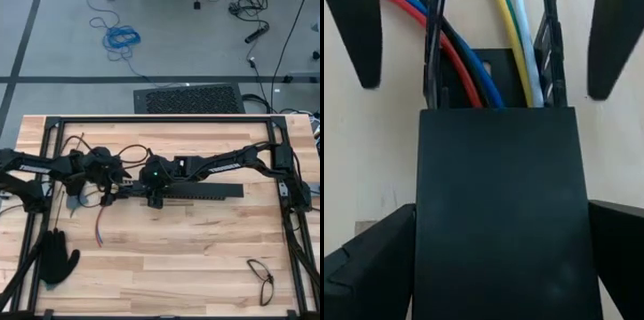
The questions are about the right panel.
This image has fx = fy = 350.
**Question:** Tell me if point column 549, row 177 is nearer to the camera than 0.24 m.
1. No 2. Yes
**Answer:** 2. Yes

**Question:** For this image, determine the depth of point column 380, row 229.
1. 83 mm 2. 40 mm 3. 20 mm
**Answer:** 1. 83 mm

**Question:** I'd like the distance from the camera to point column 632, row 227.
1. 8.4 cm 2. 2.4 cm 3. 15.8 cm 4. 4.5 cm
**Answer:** 1. 8.4 cm

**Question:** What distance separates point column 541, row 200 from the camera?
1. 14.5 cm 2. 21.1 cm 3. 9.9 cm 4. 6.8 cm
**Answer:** 3. 9.9 cm

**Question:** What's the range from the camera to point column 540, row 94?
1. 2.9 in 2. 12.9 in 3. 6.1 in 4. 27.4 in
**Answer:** 3. 6.1 in

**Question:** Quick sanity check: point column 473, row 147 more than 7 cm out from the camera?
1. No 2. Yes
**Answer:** 2. Yes

